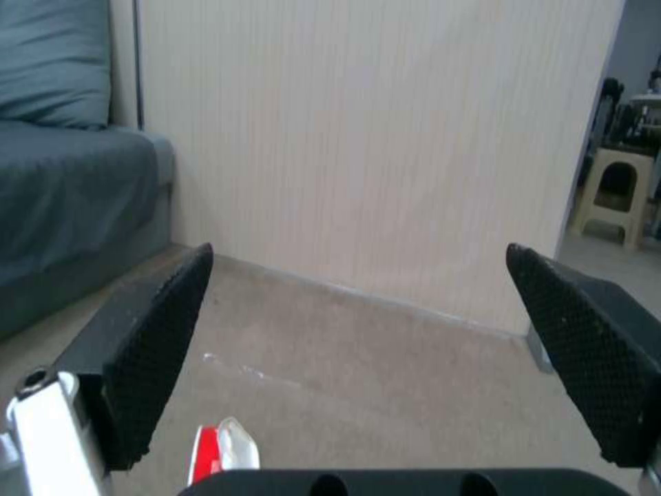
Input: 300 mm: is the spot at pixel (289,344) farther than that from the camera? Yes or no?
Output: Yes.
Input: Is the spot at pixel (300,336) nearer to the camera than the spot at pixel (622,243), or the other way round?
Output: The spot at pixel (300,336).
Input: From the camera, how far is the spot at pixel (606,47) (millimeters)?
Output: 759 mm.
Input: From the camera's point of view, is the spot at pixel (334,111) or the spot at pixel (602,169) farther away?
Output: The spot at pixel (602,169).
